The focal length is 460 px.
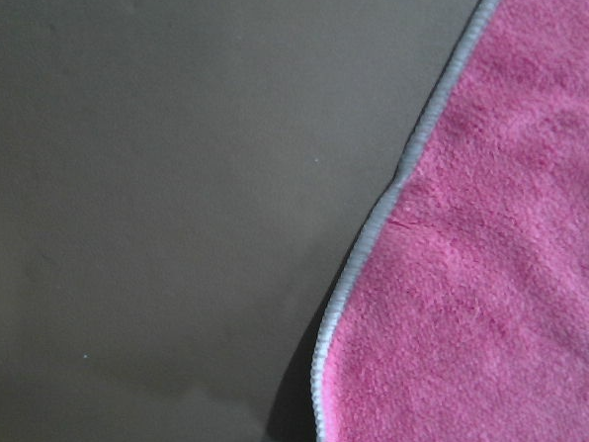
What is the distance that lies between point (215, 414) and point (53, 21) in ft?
0.525

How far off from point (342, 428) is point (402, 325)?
0.045 metres

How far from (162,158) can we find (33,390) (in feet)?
0.323

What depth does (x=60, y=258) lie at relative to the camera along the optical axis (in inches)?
6.68

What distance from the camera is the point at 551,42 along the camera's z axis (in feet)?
0.605

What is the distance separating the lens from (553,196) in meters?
0.183

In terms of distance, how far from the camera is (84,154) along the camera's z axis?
0.561 ft

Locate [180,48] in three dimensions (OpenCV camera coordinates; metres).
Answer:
(-0.043, -0.065, 0.174)

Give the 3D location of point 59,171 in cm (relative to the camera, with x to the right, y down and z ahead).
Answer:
(-8.7, -1.8, 17.0)

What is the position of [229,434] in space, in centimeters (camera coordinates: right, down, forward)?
(-2.5, 8.2, 17.5)

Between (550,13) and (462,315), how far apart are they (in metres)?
0.126

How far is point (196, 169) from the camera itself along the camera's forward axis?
17.5 cm

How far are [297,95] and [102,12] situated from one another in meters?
0.079

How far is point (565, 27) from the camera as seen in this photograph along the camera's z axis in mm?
186

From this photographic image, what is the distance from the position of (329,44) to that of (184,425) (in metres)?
0.157

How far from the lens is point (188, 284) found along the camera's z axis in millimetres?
174

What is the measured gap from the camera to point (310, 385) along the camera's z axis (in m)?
0.177

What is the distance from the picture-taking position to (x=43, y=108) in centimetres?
17.0
